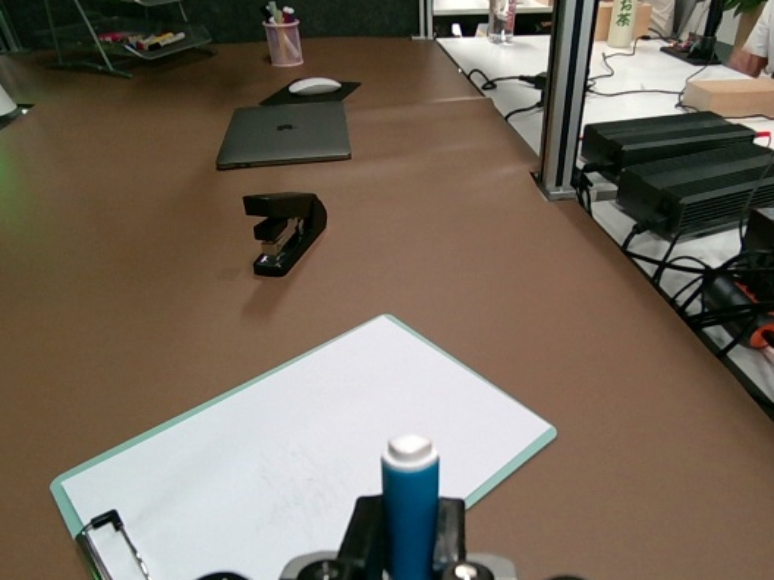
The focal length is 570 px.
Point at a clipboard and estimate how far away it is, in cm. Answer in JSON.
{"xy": [247, 484], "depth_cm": 40.2}
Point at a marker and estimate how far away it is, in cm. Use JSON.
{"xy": [409, 459], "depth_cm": 14.4}
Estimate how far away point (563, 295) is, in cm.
60.2
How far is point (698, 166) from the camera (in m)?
0.76
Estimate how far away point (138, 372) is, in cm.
50.1
